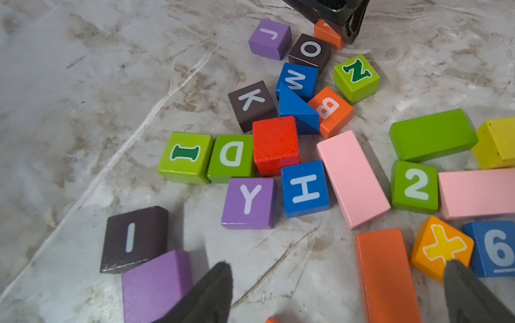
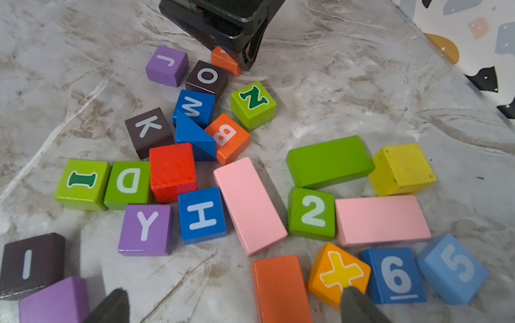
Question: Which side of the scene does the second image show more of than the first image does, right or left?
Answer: right

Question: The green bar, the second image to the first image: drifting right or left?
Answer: right

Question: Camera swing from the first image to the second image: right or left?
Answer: right

